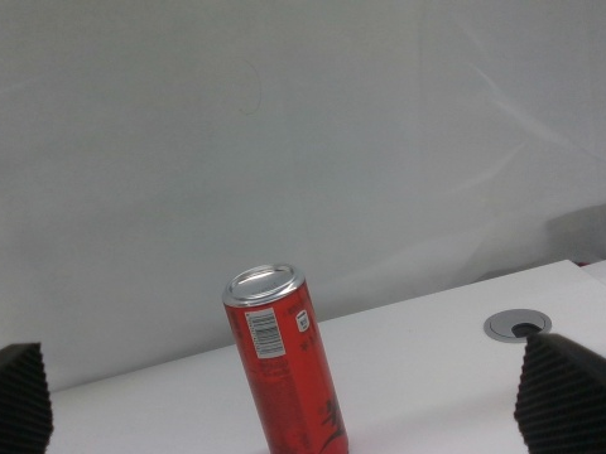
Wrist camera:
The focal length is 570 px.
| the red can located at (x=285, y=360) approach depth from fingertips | 19.7 cm |
